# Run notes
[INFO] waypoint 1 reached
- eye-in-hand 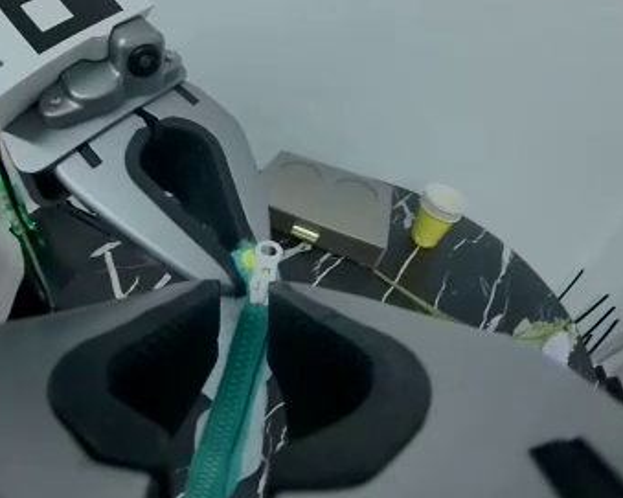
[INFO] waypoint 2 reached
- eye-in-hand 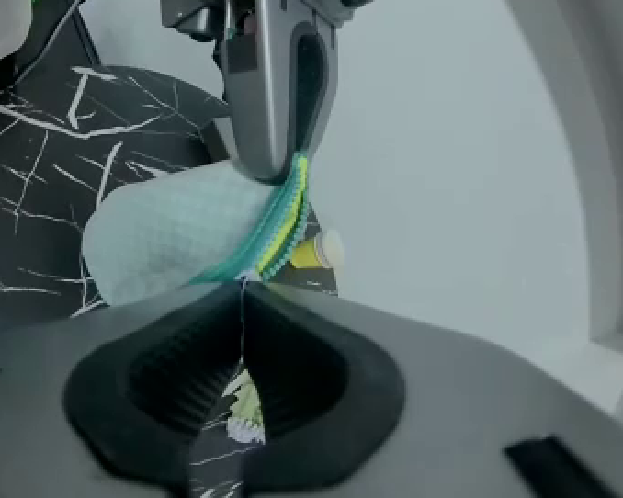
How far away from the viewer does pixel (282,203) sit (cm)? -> roughly 13.4 cm
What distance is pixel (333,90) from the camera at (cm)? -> roughly 16.7 cm
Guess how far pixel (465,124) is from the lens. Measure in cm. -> roughly 51.0 cm
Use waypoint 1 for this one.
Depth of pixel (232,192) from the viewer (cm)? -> roughly 13.0 cm
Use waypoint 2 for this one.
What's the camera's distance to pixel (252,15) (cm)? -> roughly 10.3 cm
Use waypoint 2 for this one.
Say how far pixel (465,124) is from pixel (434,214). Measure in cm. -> roughly 21.6 cm
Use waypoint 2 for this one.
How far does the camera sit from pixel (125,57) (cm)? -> roughly 57.4 cm
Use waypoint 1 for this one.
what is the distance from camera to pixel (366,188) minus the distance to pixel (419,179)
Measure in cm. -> roughly -10.6 cm
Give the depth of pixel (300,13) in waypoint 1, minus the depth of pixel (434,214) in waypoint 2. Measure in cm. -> -25.9 cm
